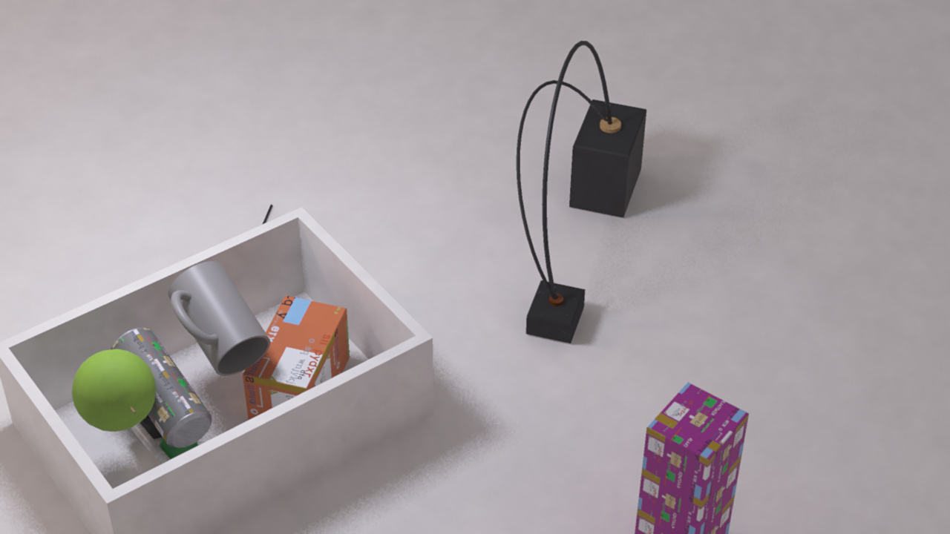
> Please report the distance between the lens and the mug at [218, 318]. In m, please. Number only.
1.74
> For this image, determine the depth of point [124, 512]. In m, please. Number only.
1.63
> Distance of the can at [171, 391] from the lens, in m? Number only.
1.74
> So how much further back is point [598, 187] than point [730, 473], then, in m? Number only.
0.45
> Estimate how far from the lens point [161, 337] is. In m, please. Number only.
1.88
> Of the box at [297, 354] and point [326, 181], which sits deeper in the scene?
point [326, 181]
